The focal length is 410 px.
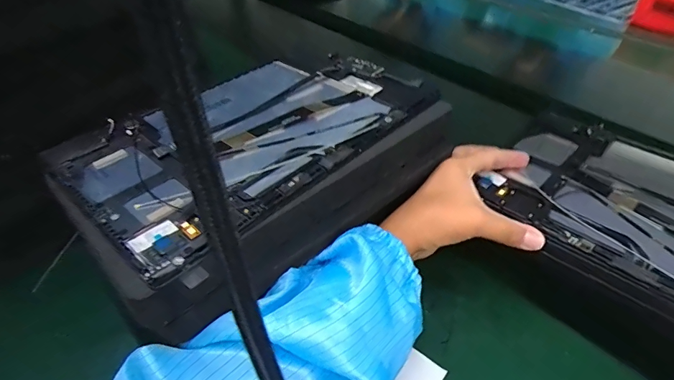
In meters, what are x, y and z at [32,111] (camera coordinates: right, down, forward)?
(-0.233, -0.060, 0.316)

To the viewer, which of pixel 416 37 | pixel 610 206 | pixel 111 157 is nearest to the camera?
pixel 111 157

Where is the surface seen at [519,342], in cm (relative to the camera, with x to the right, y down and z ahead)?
(13.4, 11.2, 30.5)

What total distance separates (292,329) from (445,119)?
0.625 ft

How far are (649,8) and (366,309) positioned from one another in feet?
2.759

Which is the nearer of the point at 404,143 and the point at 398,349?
the point at 398,349

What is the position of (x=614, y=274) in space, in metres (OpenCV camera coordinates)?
(0.176, 0.054, 0.262)

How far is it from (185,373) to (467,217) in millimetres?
198

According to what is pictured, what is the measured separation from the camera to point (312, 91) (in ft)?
1.103

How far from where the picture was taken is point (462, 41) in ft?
4.603

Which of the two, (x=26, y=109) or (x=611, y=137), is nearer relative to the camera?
(x=26, y=109)

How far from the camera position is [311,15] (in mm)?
1015

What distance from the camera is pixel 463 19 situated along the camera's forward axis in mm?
1362

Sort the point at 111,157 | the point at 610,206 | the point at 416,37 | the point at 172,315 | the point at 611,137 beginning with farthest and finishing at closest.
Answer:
1. the point at 416,37
2. the point at 611,137
3. the point at 610,206
4. the point at 111,157
5. the point at 172,315

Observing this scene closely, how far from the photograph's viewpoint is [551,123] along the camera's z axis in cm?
38.5

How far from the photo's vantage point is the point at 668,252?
0.264m

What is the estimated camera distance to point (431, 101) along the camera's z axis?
0.309 m

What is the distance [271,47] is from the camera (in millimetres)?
1602

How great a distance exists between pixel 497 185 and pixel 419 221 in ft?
0.271

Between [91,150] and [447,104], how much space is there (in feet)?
0.817

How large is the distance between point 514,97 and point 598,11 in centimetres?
34.5

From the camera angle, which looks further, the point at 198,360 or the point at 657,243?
the point at 657,243

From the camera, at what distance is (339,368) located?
0.216 meters
